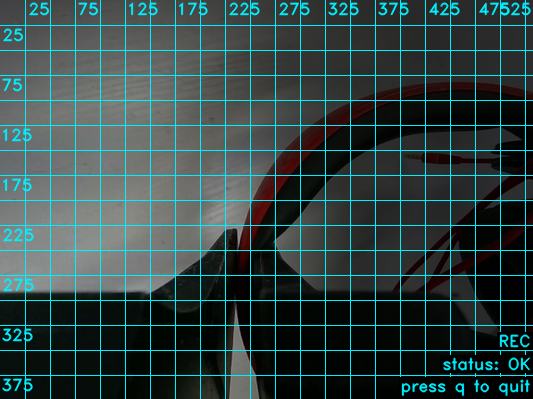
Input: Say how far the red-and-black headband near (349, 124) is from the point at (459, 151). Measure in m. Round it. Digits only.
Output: 0.21
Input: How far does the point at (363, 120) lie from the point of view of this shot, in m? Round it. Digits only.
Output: 0.11
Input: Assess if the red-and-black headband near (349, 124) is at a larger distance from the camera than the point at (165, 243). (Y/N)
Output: N
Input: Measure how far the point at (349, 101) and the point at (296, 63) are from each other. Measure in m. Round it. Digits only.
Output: 0.04
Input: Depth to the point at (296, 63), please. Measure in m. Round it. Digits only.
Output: 0.19
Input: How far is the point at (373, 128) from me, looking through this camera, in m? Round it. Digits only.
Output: 0.11
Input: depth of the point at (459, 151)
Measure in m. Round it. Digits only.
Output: 0.27
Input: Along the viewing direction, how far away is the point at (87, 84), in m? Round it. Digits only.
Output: 0.15
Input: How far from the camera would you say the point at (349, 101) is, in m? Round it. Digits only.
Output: 0.21
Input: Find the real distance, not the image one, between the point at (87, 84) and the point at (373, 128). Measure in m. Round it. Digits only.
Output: 0.13
